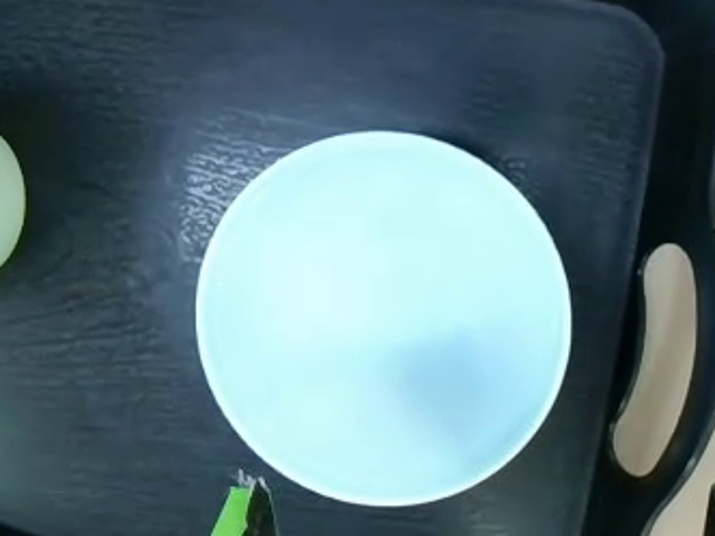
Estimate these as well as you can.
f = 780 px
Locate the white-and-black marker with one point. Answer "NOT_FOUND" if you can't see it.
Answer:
NOT_FOUND
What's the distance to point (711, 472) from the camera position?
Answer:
I'd say 10.8 inches.
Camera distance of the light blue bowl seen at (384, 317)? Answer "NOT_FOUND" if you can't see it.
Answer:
9.3 inches.
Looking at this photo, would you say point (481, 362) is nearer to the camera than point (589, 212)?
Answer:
Yes
